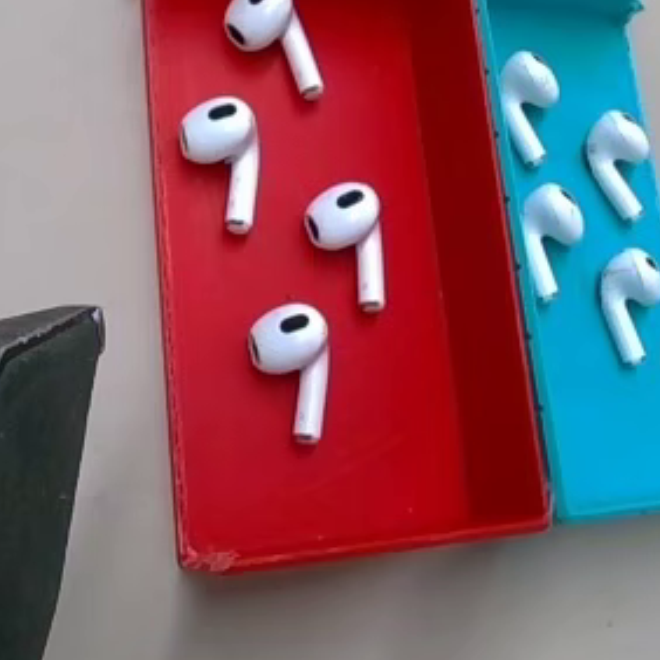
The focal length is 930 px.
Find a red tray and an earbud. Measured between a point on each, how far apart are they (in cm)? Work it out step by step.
Red tray: pixel (427, 452), depth ≈ 21.2 cm
Earbud: pixel (260, 19), depth ≈ 21.5 cm
Difference across the image ≈ 10.7 cm
Depth difference = 21.5 - 21.2 = 0.3 cm
Straight-line distance = √(difference across the image² + depth difference²) = √(10.7² + 0.3²) = 10.7 cm
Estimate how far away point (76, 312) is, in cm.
9.9
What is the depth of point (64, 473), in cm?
9.1
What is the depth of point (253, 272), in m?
0.209
